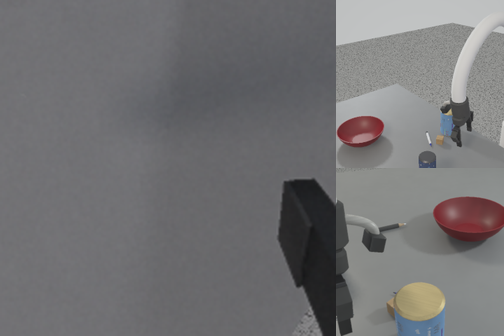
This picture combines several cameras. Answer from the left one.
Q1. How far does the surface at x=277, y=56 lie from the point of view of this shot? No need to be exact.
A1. 172 mm

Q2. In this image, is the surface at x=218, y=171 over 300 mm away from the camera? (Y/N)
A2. N

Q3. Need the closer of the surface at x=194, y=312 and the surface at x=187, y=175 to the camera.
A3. the surface at x=187, y=175

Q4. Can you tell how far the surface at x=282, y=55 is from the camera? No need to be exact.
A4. 172 mm

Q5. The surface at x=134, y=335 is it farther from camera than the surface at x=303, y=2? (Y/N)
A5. Y

